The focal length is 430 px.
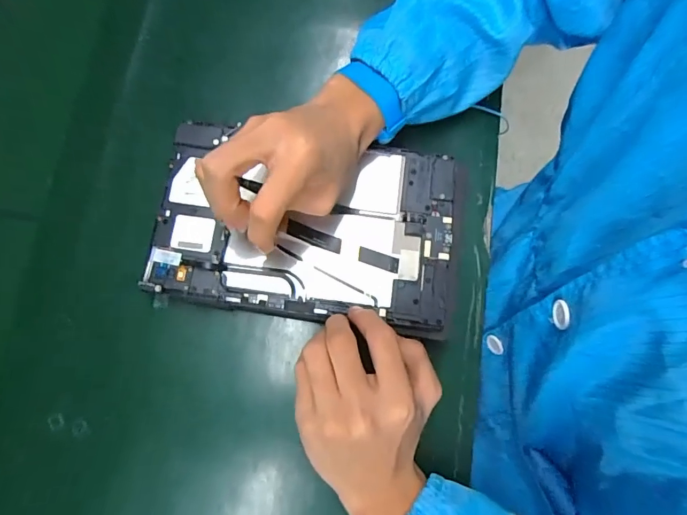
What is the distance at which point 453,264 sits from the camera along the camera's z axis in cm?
35.2

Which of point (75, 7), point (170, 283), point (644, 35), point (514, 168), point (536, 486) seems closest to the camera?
point (644, 35)

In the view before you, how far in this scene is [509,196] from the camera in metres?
0.559

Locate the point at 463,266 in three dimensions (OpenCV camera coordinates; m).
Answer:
(0.101, 0.008, 0.359)

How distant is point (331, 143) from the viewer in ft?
0.941

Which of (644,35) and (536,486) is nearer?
(644,35)

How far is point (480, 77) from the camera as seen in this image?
0.370 m

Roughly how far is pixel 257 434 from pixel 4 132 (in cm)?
93.6

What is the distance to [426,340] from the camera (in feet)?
1.119

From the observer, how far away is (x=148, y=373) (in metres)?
0.366

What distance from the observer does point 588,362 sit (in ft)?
0.870

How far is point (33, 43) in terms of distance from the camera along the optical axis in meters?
0.860

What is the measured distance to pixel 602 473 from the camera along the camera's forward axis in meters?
0.311

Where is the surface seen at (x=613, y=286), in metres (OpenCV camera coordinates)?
(0.151, 0.016, 0.239)

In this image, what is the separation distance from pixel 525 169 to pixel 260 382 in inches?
38.31

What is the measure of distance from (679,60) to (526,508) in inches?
17.08

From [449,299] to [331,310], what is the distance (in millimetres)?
95

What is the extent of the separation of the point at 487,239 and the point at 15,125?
1.006 meters

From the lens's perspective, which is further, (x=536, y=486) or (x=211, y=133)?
(x=536, y=486)

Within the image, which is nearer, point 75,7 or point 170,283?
point 170,283

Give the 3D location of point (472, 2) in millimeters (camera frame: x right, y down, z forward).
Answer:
(103, -203, 341)

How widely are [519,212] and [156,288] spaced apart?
324 mm

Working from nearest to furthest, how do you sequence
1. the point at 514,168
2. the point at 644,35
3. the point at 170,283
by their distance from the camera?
the point at 644,35, the point at 170,283, the point at 514,168
